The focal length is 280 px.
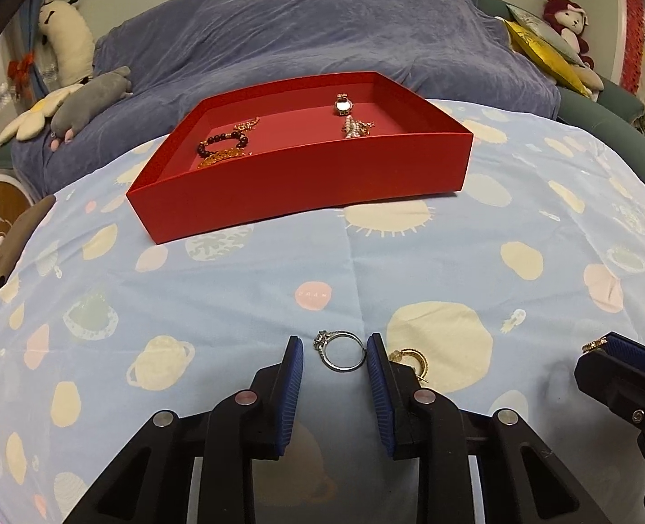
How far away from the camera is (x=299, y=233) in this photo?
178 millimetres

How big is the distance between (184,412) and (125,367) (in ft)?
0.17

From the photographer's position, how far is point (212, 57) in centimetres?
85.1

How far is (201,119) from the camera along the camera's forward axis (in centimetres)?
30.6

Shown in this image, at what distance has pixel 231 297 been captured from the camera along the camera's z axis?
14.9cm

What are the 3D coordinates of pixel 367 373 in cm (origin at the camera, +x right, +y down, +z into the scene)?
(2.0, 4.9, 11.5)

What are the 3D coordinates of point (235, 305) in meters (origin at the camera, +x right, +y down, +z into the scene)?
(-0.048, 0.023, 0.146)

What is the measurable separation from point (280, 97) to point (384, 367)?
0.36 m

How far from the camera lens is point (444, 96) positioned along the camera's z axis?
27.71 inches

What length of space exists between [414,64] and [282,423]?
0.95m

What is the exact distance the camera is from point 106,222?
219 mm

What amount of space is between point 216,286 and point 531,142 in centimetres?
40.5

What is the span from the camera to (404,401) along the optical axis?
0.240ft

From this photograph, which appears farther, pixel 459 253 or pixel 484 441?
pixel 459 253

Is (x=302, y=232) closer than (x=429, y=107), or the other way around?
(x=302, y=232)

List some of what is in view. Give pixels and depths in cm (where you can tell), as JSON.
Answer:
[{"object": "silver ring", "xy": [340, 351]}, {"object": "dark bead bracelet", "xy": [222, 145]}, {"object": "red tray", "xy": [299, 172], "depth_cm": 16.6}, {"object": "watch", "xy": [342, 104], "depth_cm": 30.8}]

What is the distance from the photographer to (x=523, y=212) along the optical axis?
0.18 meters

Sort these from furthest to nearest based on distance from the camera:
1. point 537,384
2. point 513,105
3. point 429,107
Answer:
point 513,105 → point 429,107 → point 537,384
